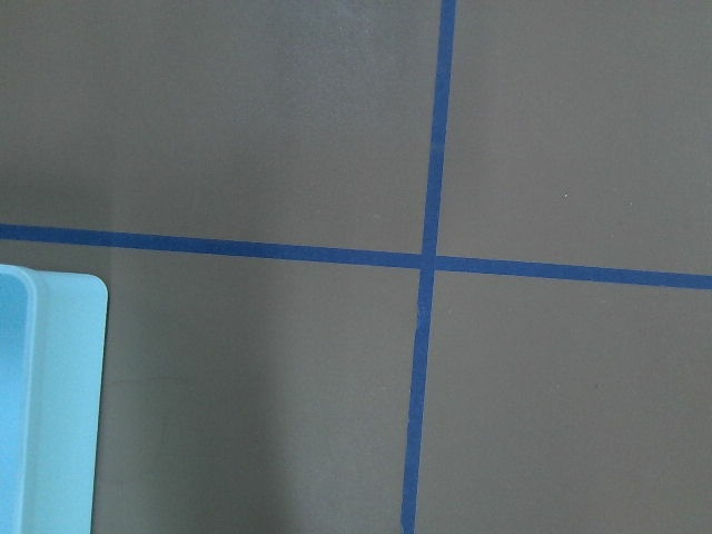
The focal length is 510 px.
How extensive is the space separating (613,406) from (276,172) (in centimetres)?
29.5

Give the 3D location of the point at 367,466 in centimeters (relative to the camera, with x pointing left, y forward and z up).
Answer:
(-0.8, 36.3, -14.3)

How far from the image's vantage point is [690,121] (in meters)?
0.373

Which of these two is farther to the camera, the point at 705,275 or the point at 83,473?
the point at 705,275

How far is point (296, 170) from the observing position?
0.357 m

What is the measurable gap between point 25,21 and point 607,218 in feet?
1.402

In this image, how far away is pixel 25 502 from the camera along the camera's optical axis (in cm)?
24.5

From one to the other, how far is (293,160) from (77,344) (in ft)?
0.584

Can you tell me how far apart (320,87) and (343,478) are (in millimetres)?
275

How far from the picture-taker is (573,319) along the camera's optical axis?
14.57 inches

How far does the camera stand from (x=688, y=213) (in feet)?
1.227

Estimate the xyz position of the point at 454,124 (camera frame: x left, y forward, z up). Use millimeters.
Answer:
(-69, 363, 100)

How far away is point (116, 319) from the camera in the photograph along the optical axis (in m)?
0.351

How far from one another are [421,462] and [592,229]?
20.7 centimetres

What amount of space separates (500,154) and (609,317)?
0.467 ft

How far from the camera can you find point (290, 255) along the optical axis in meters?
0.358

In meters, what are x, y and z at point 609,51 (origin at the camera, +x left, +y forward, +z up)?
(-0.182, 0.369, 0.154)

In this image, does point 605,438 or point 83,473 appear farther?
point 605,438

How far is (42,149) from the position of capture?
1.138ft

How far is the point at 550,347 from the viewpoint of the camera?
369mm
